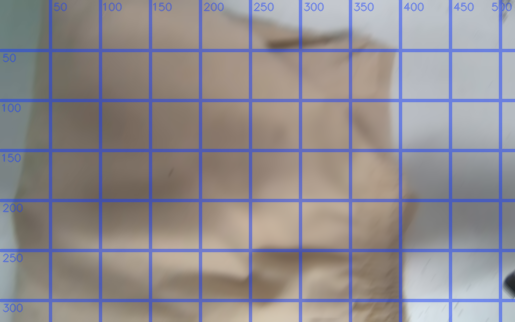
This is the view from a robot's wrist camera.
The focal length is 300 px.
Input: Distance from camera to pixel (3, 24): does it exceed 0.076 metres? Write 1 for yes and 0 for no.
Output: 1
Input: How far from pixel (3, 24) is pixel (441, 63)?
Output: ~0.373 metres.
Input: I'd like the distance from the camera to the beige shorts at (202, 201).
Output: ~0.164 metres.
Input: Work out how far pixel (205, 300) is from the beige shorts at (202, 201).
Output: ~0.050 metres.
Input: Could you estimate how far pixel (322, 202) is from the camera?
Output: ~0.192 metres.
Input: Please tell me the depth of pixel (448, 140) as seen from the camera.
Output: ~0.317 metres.
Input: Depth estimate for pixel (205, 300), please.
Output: ~0.159 metres.
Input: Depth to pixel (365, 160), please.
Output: ~0.193 metres.
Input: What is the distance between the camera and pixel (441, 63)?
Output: ~0.323 metres.
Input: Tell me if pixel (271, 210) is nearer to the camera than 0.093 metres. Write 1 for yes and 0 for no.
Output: 0
